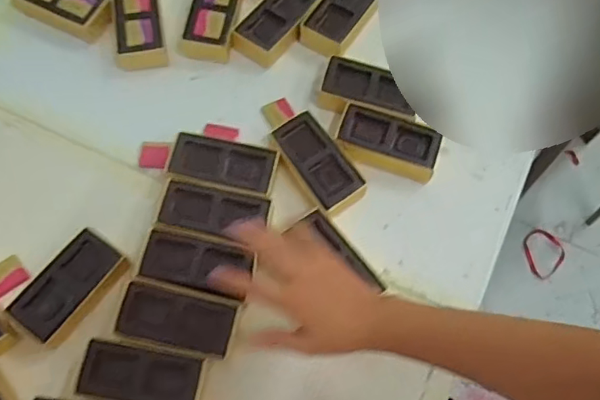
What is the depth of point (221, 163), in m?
0.572
